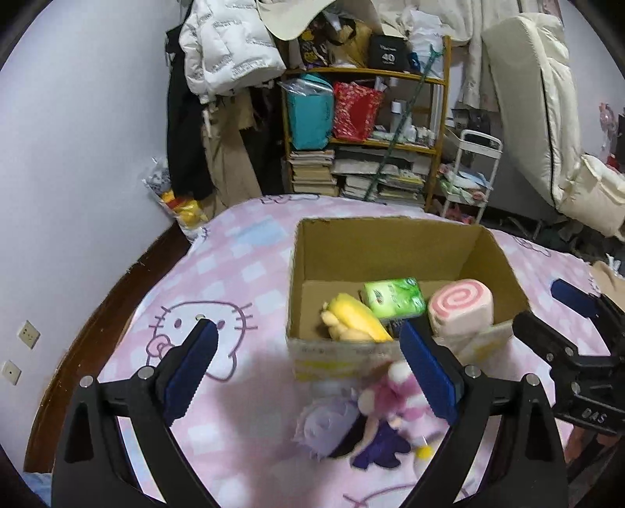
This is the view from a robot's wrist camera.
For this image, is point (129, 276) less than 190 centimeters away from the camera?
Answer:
Yes
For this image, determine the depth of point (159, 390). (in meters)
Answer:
0.060 meters
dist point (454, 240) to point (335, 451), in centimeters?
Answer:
27.5 centimeters
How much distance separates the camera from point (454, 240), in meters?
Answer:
0.271 meters
